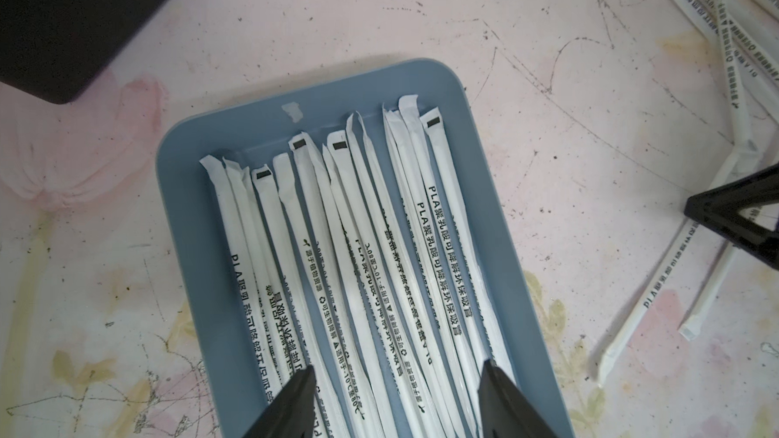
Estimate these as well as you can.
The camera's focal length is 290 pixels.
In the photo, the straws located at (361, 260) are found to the left of the gripper.
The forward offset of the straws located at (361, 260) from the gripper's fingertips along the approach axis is 10.4 cm.
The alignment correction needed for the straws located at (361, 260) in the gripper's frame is 2.6 cm left and 2.3 cm down.
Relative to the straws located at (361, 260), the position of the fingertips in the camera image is lower.
